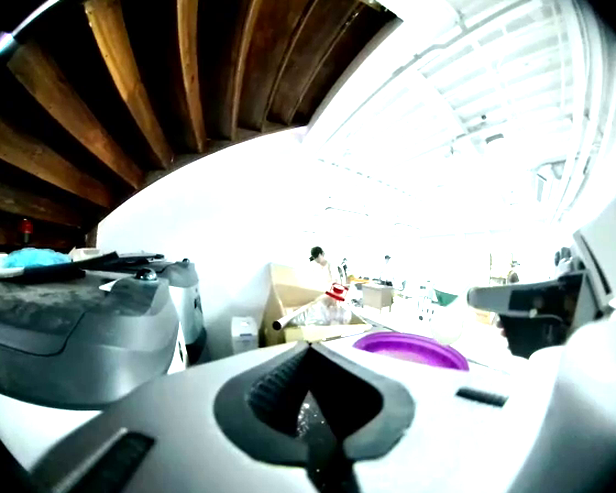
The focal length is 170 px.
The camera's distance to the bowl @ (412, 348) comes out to 0.2 metres.
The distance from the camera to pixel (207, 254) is 1.2 metres.
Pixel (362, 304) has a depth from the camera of 4.5 metres.
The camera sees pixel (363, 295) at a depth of 4.5 metres.
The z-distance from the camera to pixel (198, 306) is 0.9 metres.
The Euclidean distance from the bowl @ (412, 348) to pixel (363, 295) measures 4.7 metres.
